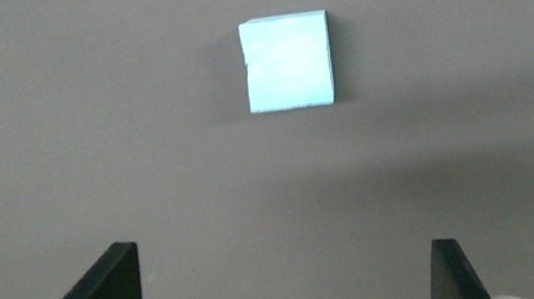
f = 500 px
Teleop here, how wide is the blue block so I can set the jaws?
5.6cm.
